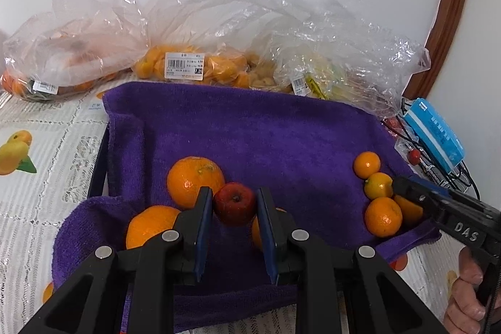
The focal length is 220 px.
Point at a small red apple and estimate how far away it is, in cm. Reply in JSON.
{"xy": [235, 204], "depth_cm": 10.9}
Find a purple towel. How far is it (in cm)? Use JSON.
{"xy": [256, 132], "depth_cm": 24.6}
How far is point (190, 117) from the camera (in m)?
0.233
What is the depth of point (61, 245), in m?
0.084
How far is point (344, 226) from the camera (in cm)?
17.3
